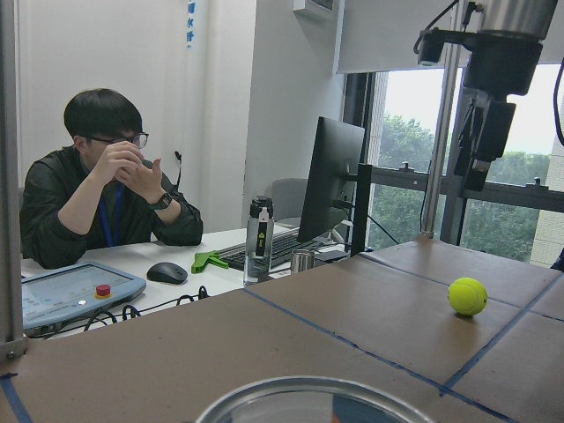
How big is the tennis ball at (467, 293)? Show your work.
Physical size ≈ 6.6 cm
Edges: (467, 278), (467, 315)
Apparent size = 315 - 278 = 37 px
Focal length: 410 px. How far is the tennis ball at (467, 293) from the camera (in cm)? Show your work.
Distance from the camera = focal length * physical size / apparent size = 410 * 6.6 / 37 = 73.1 cm
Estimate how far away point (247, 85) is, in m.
2.363
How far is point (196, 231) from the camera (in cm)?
137.7
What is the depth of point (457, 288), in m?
0.743
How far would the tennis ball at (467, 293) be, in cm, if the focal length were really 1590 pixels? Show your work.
Distance from the camera = focal length * physical size / apparent size = 1590 * 6.6 / 37 = 283.6 cm
